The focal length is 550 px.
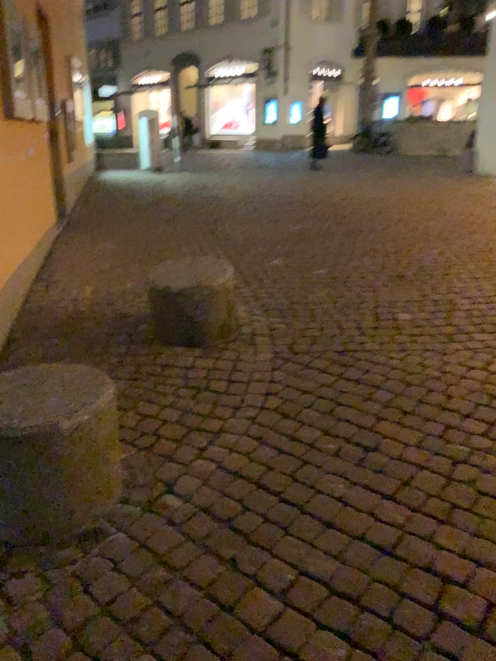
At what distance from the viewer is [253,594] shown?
153 cm

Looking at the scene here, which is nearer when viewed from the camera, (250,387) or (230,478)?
(230,478)

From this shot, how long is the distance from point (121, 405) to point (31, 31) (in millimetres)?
3167

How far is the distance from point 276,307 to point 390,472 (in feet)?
5.83

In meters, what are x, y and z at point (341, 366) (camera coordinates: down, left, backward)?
(0.22, -0.48, -2.79)

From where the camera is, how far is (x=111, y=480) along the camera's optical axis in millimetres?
1867

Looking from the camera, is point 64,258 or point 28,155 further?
point 64,258

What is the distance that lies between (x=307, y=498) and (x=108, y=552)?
67 centimetres

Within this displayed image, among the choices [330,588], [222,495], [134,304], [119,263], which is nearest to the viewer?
[330,588]

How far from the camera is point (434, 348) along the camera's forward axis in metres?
2.94

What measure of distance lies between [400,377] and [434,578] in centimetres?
122

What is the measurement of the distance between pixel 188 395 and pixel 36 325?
120 cm

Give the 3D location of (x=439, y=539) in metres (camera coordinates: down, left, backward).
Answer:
(0.66, -0.58, -1.67)

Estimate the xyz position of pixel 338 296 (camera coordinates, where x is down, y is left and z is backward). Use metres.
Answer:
(-0.18, -0.63, -3.77)

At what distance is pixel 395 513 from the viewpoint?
1.79m

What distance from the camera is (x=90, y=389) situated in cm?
182

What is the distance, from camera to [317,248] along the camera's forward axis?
4.93 metres

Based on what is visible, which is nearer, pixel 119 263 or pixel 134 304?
pixel 134 304

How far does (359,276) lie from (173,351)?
5.96ft

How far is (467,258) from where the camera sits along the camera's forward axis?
14.9ft

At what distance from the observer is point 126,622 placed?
1472mm

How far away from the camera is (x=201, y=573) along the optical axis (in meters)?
1.61

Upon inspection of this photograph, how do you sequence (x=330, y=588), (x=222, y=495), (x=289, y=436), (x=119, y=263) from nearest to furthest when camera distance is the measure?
(x=330, y=588), (x=222, y=495), (x=289, y=436), (x=119, y=263)
